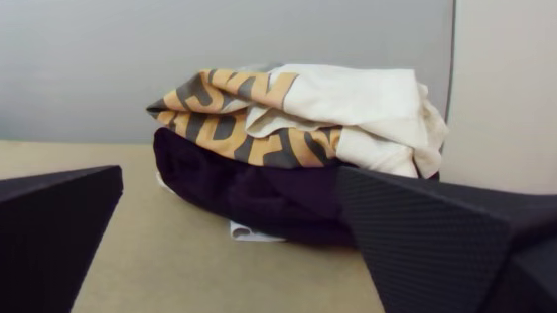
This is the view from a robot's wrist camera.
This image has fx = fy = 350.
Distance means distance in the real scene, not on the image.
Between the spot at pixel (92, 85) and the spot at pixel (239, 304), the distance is 54.9 centimeters.
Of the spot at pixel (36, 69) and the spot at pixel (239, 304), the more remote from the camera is the spot at pixel (36, 69).
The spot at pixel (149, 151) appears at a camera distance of 52.4 centimeters.
